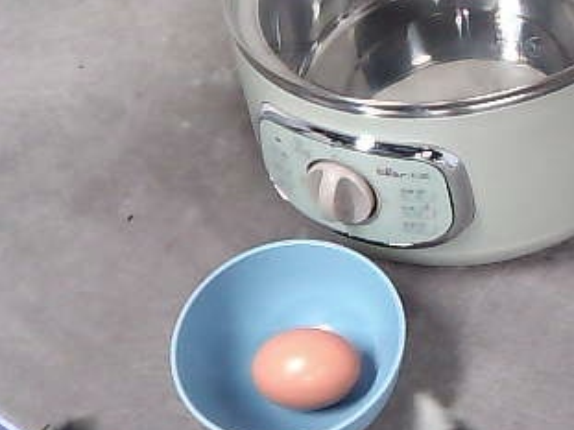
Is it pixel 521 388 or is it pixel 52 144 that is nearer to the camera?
pixel 521 388

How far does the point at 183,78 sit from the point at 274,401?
298 mm

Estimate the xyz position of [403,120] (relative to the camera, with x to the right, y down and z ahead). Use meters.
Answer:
(0.053, -0.042, 0.383)

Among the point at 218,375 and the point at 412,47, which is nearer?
the point at 218,375

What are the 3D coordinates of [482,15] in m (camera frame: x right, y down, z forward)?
(0.123, -0.125, 0.538)

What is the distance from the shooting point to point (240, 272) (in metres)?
0.45

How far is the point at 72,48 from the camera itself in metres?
0.69

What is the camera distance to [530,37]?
0.53 metres

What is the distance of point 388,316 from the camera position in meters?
0.43

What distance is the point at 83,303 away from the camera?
52.3 centimetres

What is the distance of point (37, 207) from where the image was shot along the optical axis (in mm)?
585

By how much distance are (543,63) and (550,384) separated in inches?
8.39

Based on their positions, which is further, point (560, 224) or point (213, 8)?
point (213, 8)

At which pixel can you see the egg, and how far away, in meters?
(307, 366), 0.418 meters

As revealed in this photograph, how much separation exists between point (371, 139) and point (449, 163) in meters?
0.04

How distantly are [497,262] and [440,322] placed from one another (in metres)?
0.05

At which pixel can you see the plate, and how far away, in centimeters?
(216, 370), 43.9 centimeters

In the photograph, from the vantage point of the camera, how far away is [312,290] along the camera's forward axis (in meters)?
0.46

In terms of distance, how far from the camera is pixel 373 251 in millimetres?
479
